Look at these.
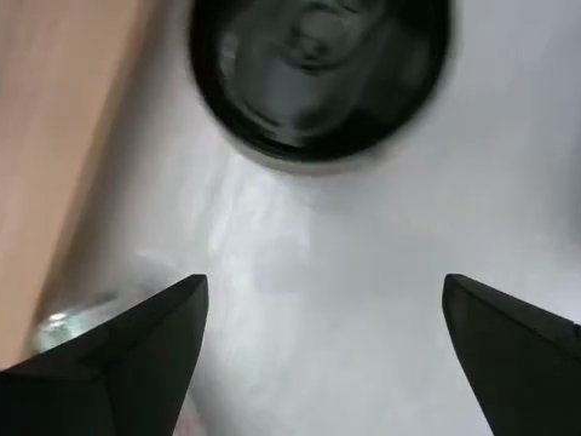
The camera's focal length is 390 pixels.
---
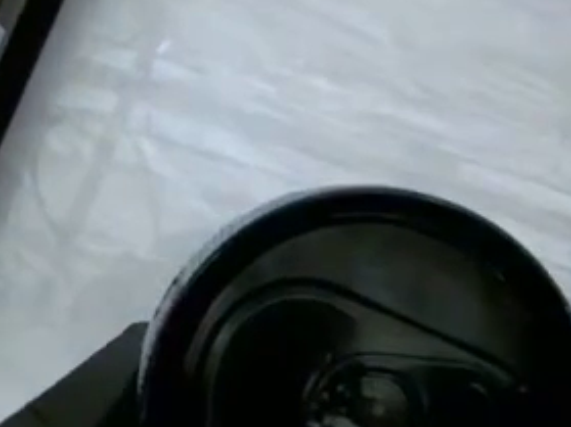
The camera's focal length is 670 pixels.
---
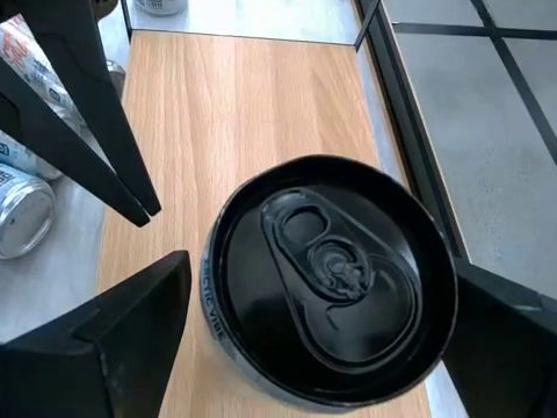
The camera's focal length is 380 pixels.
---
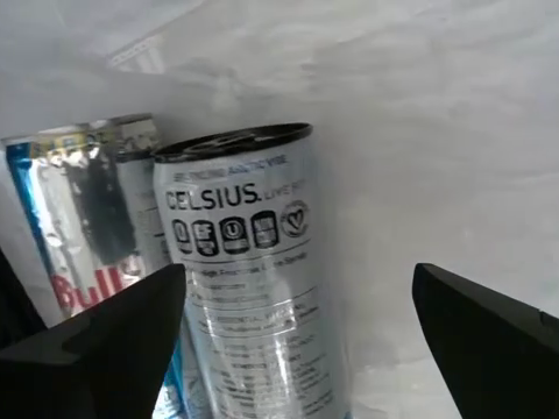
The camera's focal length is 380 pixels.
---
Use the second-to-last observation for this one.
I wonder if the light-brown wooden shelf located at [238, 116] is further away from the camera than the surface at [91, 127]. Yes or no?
Yes

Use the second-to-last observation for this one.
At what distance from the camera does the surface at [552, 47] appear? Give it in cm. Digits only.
195.9

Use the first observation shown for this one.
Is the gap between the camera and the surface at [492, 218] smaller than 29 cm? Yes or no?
Yes

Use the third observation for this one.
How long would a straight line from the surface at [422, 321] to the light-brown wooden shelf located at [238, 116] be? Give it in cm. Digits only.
23.8

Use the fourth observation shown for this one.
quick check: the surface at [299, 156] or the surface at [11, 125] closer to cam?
surface at [299, 156]

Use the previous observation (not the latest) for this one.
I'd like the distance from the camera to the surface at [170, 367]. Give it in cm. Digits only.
9.1

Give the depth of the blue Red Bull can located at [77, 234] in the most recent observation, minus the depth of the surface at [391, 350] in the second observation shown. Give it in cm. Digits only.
3.7

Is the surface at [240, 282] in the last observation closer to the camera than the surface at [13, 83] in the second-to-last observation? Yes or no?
No

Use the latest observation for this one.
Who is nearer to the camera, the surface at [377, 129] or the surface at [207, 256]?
surface at [207, 256]

